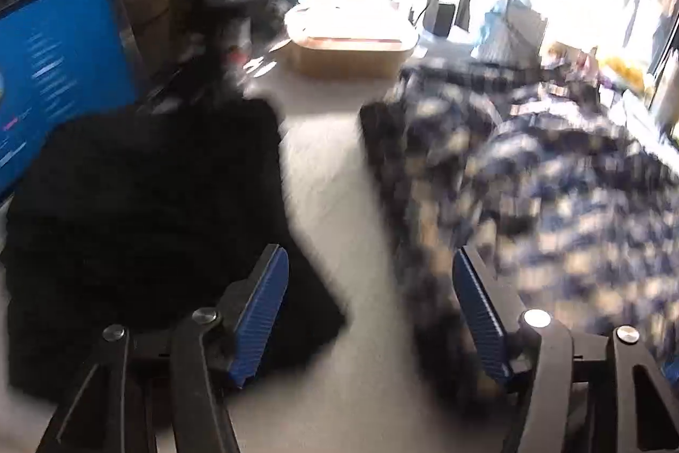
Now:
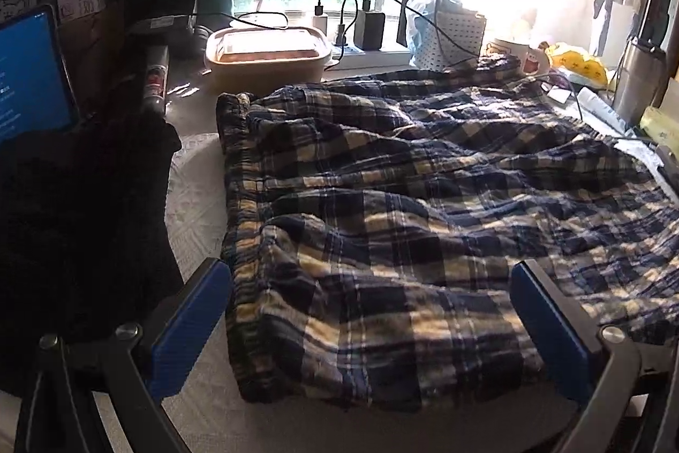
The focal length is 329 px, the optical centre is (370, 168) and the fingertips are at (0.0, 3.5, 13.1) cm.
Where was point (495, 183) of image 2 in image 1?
[577, 185]
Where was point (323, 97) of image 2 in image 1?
[432, 91]
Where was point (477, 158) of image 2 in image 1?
[563, 161]
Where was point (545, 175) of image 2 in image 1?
[609, 177]
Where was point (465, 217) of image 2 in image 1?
[562, 216]
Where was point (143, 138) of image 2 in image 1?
[240, 121]
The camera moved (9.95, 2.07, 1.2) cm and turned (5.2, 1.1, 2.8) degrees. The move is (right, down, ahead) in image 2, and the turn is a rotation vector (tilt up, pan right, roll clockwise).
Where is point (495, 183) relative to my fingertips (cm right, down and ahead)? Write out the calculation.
In image 1: (577, 185)
Lens distortion: too large to triangulate
Estimated depth ~ 29.0 cm
Right of the camera ~ 11.5 cm
Down from the camera ~ 1.3 cm
Offset = (right, down, depth) - fingertips = (11.5, 1.3, 29.0) - (0.0, 3.5, 13.1) = (11.5, -2.2, 15.9) cm
Would the fingertips close on that exact spot? no
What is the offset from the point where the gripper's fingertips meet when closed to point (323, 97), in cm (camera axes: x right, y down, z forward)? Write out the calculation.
In image 1: (432, 91)
Lens distortion: small
Corrected for the turn = (432, 91) rotated by (-5.2, -1.1, -2.8) degrees = (421, 119)
Shift in x = 421 - 323 = 98 px
Pixels from centre = 421 - 370 = 51 px
Depth = (focal length * move right - pixels from centre * move ahead) / shift = (329 * 9.95 - 51 * 1.2) / 98 = (3273.55 - 61.2) / 98 = 3212.35 / 98 = 32.8 cm
Right of the camera ~ -4.9 cm
Down from the camera ~ -7.2 cm
Offset = (right, down, depth) - fingertips = (-4.9, -7.2, 32.8) - (0.0, 3.5, 13.1) = (-4.9, -10.7, 19.7) cm
Would the fingertips close on that exact spot? no
